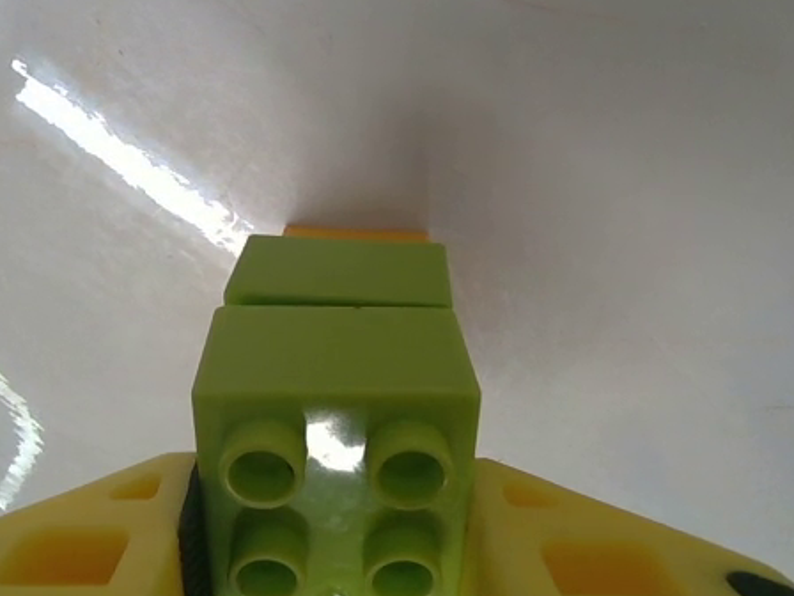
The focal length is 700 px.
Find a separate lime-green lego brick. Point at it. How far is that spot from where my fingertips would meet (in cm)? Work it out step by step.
Where the fingertips would meet: pixel (332, 488), depth ≈ 9.4 cm
Separate lime-green lego brick: pixel (335, 415), depth ≈ 7.8 cm
Ahead = object depth - fingertip depth = 7.8 - 9.4 = -1.6 cm
Right of the fingertips ≈ 0.0 cm
Down from the fingertips ≈ -1.4 cm
Straight-line distance = sqrt(ahead^2 + right^2 + down^2) = sqrt((-1.6)^2 + 0.0^2 + (-1.4)^2) = 2.1 cm
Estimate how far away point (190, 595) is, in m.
0.072
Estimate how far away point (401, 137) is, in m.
0.142
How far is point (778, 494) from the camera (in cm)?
17.2
